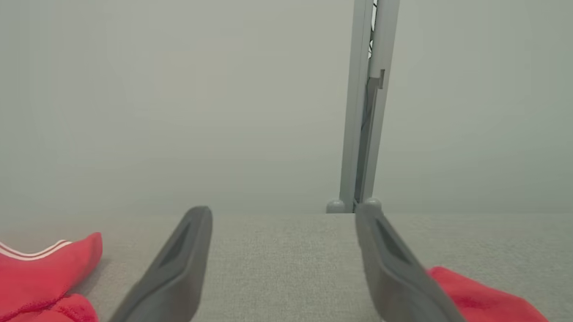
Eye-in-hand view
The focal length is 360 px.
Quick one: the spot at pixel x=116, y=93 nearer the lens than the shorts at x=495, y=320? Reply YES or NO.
NO

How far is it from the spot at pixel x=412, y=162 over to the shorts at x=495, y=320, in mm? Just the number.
532

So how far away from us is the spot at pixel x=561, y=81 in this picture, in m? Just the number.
0.654

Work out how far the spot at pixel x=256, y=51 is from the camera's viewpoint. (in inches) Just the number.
25.3

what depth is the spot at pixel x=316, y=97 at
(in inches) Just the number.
26.4

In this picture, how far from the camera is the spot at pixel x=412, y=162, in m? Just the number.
0.726

